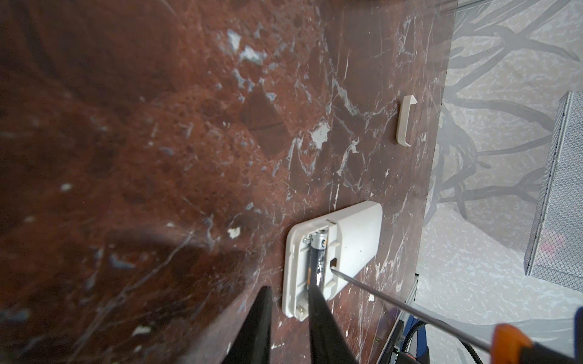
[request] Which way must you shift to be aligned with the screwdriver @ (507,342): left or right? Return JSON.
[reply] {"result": "right"}
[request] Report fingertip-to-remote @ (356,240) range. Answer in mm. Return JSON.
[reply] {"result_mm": 80}
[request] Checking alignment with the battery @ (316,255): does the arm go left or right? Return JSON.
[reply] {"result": "right"}
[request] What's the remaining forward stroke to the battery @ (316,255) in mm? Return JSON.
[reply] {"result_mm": 30}
